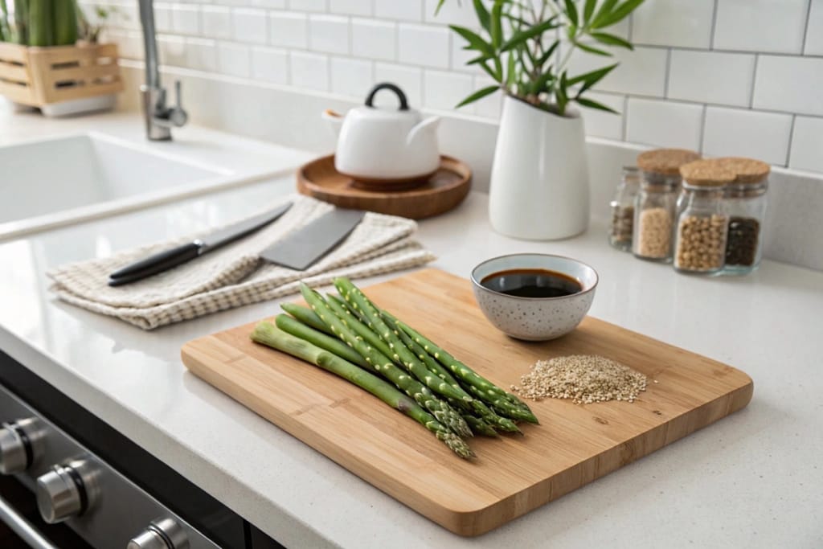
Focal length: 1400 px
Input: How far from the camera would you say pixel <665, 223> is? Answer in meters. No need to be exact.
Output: 1.41
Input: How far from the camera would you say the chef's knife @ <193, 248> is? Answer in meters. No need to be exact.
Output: 1.41
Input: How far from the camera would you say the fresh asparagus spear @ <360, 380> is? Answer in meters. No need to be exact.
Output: 1.15
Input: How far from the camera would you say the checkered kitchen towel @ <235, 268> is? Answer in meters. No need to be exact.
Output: 1.36
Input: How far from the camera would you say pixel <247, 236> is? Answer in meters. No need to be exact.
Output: 1.49
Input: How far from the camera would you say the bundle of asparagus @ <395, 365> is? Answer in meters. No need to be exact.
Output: 1.15
